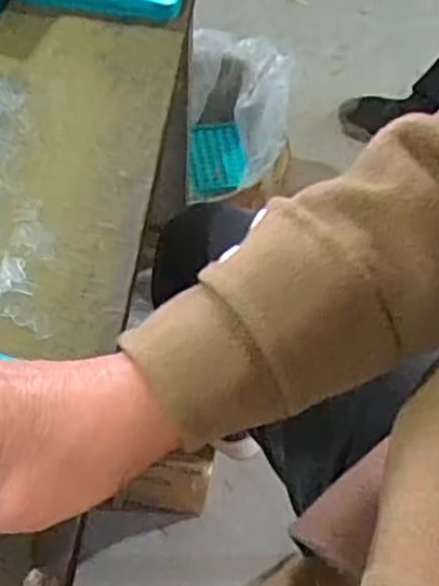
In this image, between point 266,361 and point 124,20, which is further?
point 124,20

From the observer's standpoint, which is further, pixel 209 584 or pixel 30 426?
pixel 209 584

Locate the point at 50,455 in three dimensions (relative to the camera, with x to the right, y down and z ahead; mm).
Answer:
(-62, 59, 249)

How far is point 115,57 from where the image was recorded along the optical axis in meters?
0.508

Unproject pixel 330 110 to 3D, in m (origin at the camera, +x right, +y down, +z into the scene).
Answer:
(0.236, -0.392, 1.550)

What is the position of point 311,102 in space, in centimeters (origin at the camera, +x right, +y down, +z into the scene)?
(19.4, -40.7, 153.0)

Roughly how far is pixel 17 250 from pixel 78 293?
50mm

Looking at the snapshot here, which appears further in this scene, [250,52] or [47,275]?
[250,52]

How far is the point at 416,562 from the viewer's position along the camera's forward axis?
0.735ft

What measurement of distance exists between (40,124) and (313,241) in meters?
0.258

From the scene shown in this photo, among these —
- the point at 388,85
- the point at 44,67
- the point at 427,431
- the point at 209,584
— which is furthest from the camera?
the point at 388,85

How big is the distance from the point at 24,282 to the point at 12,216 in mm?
51

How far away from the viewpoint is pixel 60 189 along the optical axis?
1.450ft

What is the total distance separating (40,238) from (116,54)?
16.7cm

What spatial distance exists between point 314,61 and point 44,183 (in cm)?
125.3

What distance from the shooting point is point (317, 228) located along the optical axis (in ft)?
0.974

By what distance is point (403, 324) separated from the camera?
301mm

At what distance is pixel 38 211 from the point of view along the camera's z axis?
0.433m

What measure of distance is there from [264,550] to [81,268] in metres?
0.723

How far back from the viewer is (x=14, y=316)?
0.396 meters

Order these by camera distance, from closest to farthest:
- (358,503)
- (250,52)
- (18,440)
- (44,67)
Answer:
1. (18,440)
2. (358,503)
3. (44,67)
4. (250,52)

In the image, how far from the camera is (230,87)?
3.759 feet

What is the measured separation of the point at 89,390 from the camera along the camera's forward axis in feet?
0.866
